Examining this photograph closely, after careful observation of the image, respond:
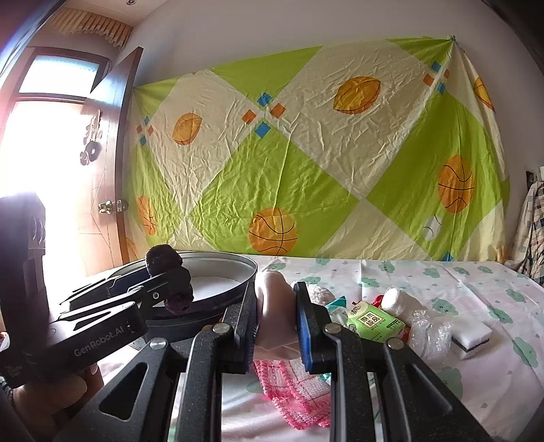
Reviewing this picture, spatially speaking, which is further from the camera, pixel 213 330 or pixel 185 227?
pixel 185 227

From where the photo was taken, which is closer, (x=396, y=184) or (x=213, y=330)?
(x=213, y=330)

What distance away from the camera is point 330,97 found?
18.19 inches

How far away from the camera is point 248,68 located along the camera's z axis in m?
0.52

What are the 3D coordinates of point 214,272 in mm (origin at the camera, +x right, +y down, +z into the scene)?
(-132, 84, 445)

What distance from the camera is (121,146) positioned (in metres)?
0.73

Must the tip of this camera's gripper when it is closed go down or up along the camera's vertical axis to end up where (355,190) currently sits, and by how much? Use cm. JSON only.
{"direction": "up", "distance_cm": 14.8}

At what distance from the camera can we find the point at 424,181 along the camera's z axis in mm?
439

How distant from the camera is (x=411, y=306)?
19.9 cm

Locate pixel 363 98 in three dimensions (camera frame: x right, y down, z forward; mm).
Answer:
(237, -363, 434)

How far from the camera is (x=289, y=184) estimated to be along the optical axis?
544 millimetres

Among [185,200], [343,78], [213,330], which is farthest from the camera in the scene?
[185,200]

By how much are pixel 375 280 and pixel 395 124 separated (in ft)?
1.31

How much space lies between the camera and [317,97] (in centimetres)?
47.3

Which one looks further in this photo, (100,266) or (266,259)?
(100,266)

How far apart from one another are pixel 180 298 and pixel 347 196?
0.47 m

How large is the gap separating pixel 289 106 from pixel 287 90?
0.06 metres

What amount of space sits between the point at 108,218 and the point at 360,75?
3.814 feet

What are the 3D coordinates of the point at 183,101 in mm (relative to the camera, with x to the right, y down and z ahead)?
(-342, -499, 612)

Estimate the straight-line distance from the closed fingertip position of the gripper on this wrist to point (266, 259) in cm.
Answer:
47.5

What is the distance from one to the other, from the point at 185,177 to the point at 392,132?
0.65m

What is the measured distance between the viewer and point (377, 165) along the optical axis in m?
0.46

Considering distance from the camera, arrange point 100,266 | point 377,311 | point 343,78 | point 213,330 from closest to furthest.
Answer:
point 213,330, point 377,311, point 343,78, point 100,266

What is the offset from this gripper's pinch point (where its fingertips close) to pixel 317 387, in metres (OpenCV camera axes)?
(0.035, 0.093, 0.010)

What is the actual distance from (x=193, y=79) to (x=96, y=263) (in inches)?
44.63

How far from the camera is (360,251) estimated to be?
543 mm

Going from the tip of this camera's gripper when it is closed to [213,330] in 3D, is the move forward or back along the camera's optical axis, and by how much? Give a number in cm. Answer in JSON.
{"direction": "back", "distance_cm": 5.7}
